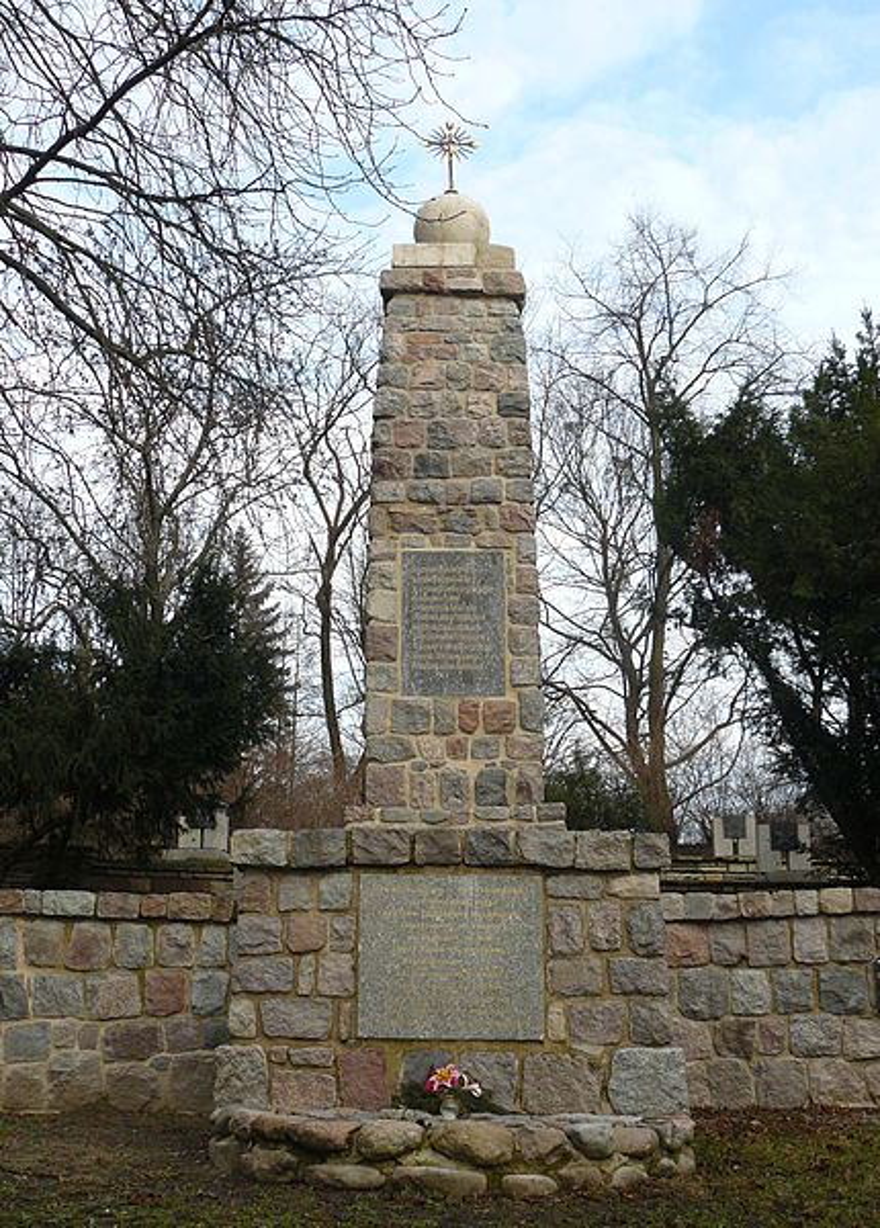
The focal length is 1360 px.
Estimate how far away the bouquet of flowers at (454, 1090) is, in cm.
590.2
